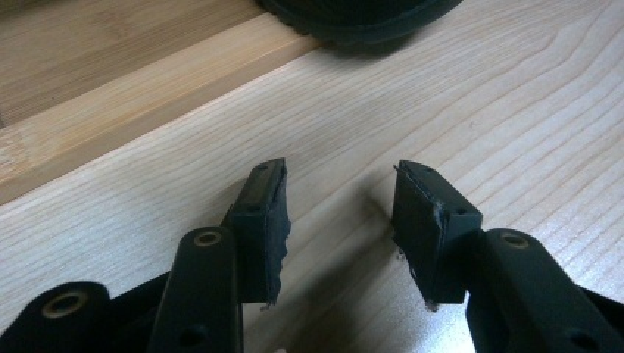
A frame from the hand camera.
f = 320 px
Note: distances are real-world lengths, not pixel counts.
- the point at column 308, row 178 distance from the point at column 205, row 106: 50 mm
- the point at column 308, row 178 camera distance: 115 mm
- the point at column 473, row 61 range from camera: 140 mm
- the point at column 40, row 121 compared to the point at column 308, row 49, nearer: The point at column 40, row 121
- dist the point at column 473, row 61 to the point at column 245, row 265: 131 mm
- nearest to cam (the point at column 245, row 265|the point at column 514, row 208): The point at column 245, row 265
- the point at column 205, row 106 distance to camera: 125 mm
